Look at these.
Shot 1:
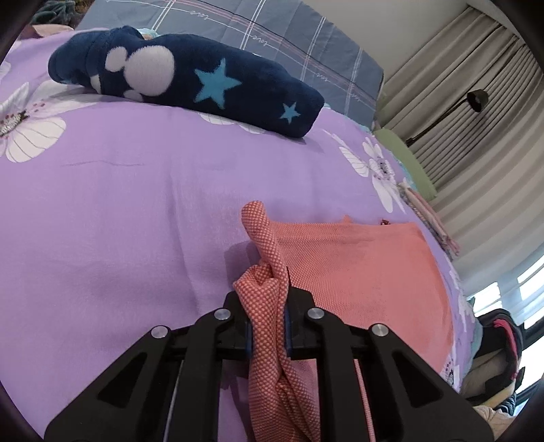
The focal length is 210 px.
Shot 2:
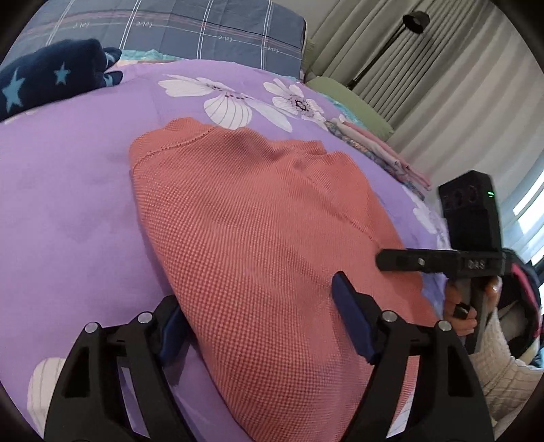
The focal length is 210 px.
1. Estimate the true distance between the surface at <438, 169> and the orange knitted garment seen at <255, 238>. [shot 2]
115.5 cm
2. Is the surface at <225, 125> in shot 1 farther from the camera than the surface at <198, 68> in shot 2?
no
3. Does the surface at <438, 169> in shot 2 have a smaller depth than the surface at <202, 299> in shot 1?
no
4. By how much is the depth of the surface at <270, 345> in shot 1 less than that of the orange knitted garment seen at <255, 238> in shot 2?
2.6 cm
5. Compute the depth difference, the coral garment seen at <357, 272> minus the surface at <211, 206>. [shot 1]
3.7 cm
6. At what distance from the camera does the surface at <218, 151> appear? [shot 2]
12.7 cm
